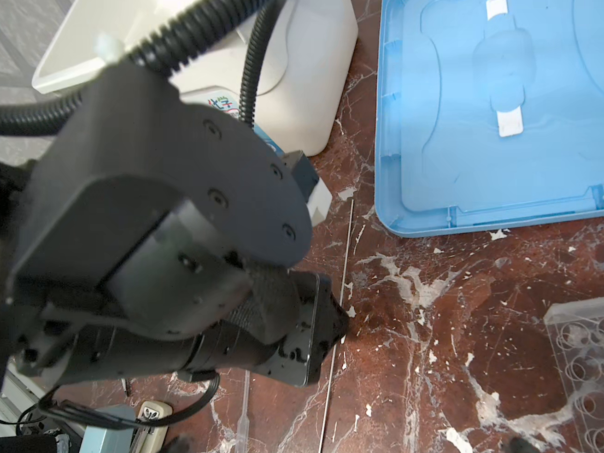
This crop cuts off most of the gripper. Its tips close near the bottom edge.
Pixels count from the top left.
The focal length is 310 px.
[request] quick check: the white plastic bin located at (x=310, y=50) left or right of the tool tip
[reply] The answer is left.
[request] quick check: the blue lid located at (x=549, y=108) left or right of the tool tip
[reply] The answer is right.
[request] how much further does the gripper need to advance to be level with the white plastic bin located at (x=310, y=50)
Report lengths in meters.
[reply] Looks like 0.297 m.
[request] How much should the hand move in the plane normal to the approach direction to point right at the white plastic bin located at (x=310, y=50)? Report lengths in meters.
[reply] It's 0.027 m left and 0.132 m up in the gripper's frame.
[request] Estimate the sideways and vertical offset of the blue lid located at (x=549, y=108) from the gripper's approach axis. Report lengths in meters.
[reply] The alignment correction needed for the blue lid located at (x=549, y=108) in the gripper frame is 0.183 m right and 0.085 m up.
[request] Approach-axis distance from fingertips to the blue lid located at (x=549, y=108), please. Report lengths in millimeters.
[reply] Around 238 mm to go.
